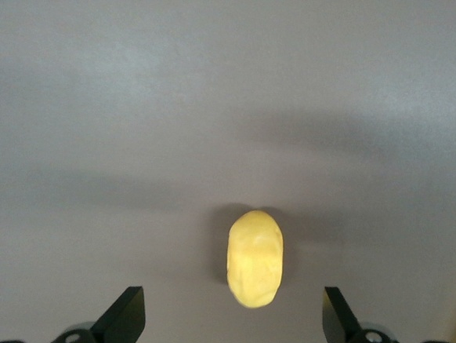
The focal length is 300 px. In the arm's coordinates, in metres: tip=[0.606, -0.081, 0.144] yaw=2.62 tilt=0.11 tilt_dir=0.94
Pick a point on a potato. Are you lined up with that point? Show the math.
Potato: pixel (255, 239)
Where the gripper would land: (242, 244)
Gap right in the picture ≈ 0.011 m
Gap up in the picture ≈ 0.003 m
Picture right, in the arm's axes = (cos(yaw), sin(yaw)) = (cos(2.62), sin(2.62)) = (-0.867, 0.498)
Picture up, in the arm's axes = (-sin(yaw), cos(yaw)) = (-0.498, -0.867)
Move = gap right × picture right + gap up × picture up = 0.011 × (-0.867, 0.498) + 0.003 × (-0.498, -0.867) = (-0.011, 0.003) m
Goal = tip + move = (0.606, -0.081) + (-0.011, 0.003) = (0.595, -0.078) m
Length of the move = √((-0.011)² + 0.003²) = 0.011 m
Lined up (within 0.02 m)? 0.011 < 0.02, so yes
